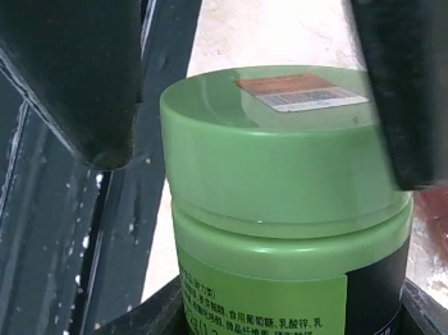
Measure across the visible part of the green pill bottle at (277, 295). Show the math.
Real size: about 4.4 cm
Edge pixels: (185, 307), (403, 279)
Size in pixels = sqrt((403 - 185)^2 + (307 - 279)^2) = 220 px
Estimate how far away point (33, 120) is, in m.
0.33
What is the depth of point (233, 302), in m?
0.09
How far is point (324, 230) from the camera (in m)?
0.08
